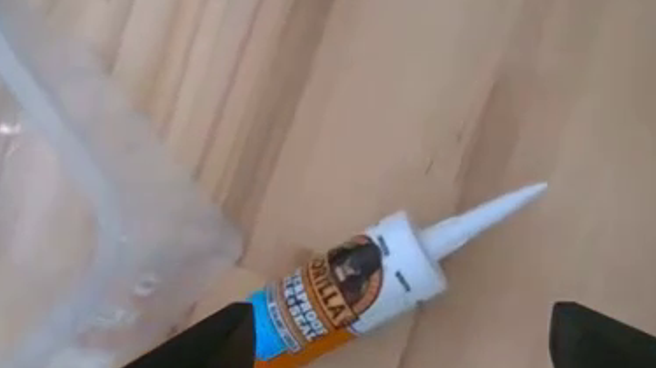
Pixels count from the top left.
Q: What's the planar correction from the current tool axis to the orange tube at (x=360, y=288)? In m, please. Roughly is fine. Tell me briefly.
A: Shift 0.01 m to the left and 0.07 m down.
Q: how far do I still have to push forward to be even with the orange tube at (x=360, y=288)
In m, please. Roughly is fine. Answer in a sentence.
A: Moving straight along its axis, the tool tip reaches the level of the orange tube at (x=360, y=288) after 0.16 m.
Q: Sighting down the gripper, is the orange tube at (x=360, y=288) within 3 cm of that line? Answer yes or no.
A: no
